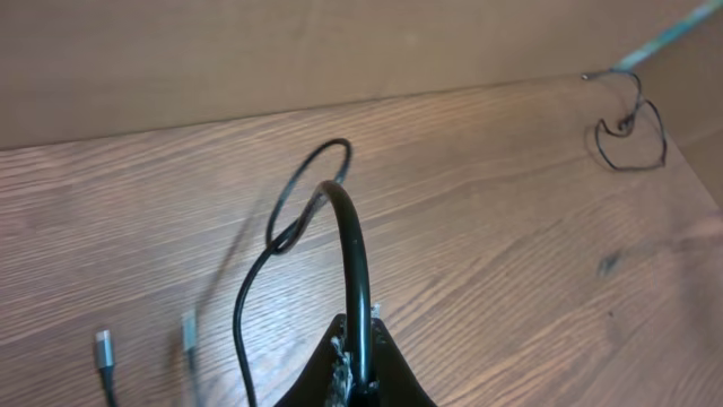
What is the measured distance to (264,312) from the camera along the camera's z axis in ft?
1.177

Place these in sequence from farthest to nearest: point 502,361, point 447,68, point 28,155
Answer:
point 447,68
point 502,361
point 28,155

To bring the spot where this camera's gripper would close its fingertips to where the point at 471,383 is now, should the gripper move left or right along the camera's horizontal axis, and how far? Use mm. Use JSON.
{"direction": "right", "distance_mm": 124}

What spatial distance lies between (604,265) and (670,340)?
152 millimetres

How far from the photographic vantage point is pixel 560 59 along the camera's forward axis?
0.665 meters

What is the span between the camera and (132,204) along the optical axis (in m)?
0.350

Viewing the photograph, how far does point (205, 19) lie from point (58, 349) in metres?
0.288

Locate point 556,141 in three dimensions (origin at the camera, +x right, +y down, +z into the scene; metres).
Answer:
(0.347, -0.112, 0.655)

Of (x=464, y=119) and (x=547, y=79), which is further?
(x=547, y=79)

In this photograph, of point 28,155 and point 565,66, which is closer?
point 28,155

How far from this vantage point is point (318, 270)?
395mm

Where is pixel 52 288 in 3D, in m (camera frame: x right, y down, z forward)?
(-0.258, 0.070, 0.302)

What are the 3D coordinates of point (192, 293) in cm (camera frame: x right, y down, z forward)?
(-15.9, 8.3, 34.0)

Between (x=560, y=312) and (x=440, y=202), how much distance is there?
0.228 meters

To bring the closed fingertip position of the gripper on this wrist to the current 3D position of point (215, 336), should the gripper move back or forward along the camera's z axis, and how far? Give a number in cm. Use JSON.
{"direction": "forward", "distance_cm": 23.9}

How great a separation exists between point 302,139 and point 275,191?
80 millimetres

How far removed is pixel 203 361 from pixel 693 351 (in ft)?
2.361

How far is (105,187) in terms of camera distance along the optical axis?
0.346 metres

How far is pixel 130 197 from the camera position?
13.85 inches

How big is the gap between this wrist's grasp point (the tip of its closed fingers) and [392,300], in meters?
0.330

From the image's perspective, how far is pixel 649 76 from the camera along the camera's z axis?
847mm

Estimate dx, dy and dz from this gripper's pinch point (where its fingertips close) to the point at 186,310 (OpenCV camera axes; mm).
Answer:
(-160, 63, 238)

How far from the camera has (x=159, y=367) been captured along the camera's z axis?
0.309 metres

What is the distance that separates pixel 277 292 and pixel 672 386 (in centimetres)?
59.0

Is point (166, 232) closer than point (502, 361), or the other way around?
point (166, 232)

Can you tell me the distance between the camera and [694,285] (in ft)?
2.128

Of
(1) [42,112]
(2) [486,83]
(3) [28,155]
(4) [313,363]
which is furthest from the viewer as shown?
(2) [486,83]
